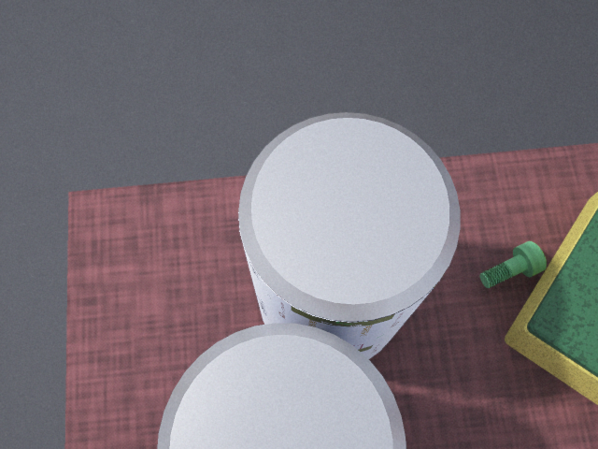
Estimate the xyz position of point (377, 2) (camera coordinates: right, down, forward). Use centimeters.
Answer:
(15.3, -43.1, 127.6)

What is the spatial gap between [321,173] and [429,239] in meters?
0.037

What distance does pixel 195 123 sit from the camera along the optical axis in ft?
3.906

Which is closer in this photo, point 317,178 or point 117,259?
point 317,178

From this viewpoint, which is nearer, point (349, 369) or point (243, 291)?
point (349, 369)

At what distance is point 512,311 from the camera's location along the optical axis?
305mm

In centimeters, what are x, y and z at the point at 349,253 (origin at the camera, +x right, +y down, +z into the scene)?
(1.5, 0.8, 18.7)

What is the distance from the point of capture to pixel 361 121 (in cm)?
20.1

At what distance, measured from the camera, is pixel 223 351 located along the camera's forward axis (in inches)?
7.02

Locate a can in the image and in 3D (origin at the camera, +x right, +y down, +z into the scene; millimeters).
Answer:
(348,226), at (14, 1, 190)

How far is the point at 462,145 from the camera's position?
1.177 metres

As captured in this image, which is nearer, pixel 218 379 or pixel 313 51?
pixel 218 379

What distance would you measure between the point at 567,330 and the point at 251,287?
13.8 cm

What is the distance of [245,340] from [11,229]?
1.058 metres

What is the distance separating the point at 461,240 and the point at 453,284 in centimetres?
2.2

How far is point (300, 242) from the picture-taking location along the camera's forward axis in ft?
0.618

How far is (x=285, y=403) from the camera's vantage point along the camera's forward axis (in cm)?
17.4

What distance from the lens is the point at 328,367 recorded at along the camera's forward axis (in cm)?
17.7
